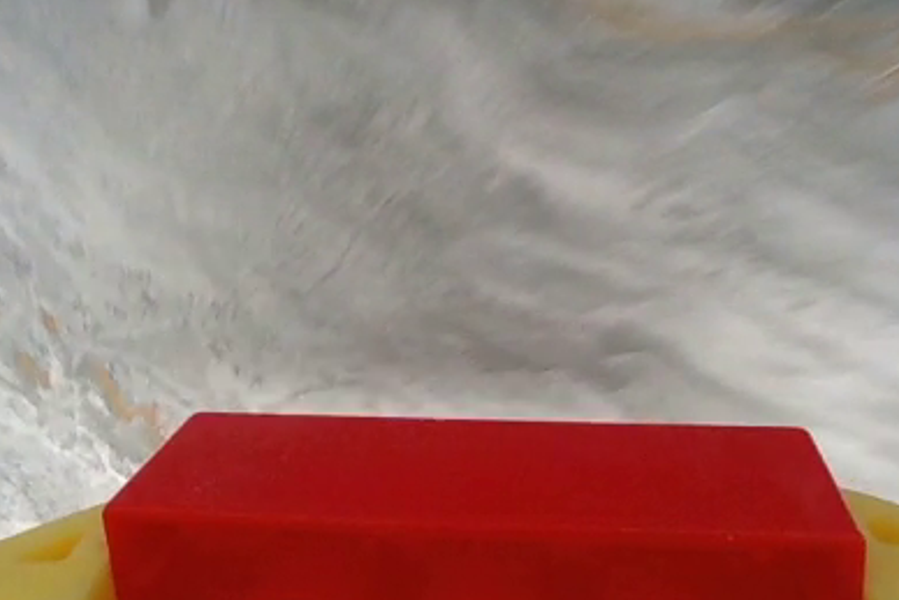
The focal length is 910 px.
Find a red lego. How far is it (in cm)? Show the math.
Pixel: (346, 587)
Opposite edges: (117, 587), (860, 587)
Apparent span = 860 − 117 = 743 px
Real span ≈ 5.9 cm
Depth = focal length × real span / apparent span = 910 × 5.9 / 743 = 7.2 cm
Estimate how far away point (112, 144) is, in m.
0.172
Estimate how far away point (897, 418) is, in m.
0.164
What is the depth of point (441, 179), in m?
0.169
